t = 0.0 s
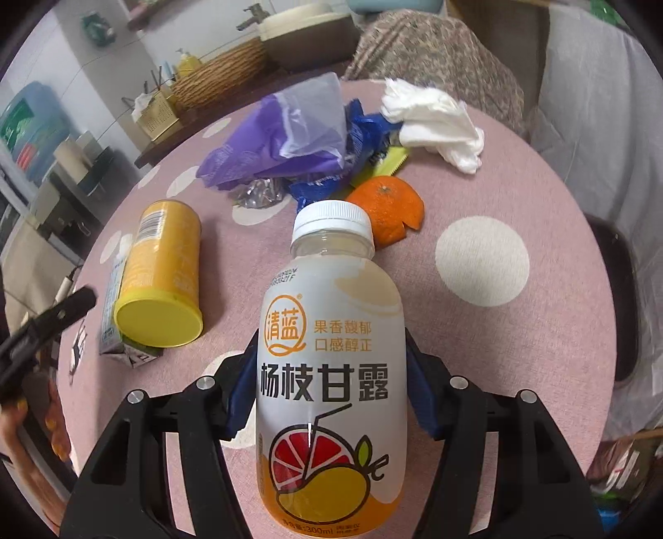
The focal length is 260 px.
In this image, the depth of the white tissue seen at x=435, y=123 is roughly 16 centimeters.
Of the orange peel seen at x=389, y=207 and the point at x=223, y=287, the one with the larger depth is the point at x=223, y=287.
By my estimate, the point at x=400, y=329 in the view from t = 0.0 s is 9 centimeters from the camera.
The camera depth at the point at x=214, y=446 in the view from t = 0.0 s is 5 centimeters.
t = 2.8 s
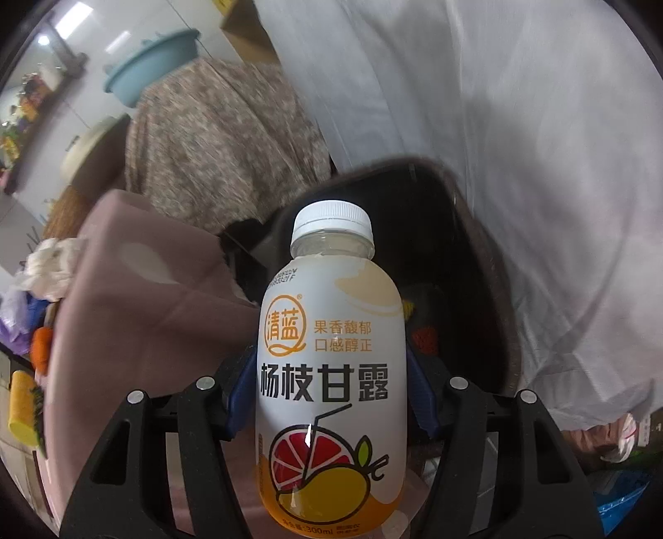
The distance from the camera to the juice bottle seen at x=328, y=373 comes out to 7 centimeters.
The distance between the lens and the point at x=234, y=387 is 7 centimeters.
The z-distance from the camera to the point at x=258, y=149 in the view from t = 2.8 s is 64 centimeters.
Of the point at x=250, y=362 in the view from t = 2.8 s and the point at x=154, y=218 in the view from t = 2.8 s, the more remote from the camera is the point at x=154, y=218 in the view from t = 2.8 s.
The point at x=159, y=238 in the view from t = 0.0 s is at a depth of 16 centimeters.
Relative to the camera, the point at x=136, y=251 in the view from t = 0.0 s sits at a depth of 15 centimeters.
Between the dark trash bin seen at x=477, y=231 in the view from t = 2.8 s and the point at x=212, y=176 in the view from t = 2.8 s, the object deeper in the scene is the point at x=212, y=176 in the view from t = 2.8 s.
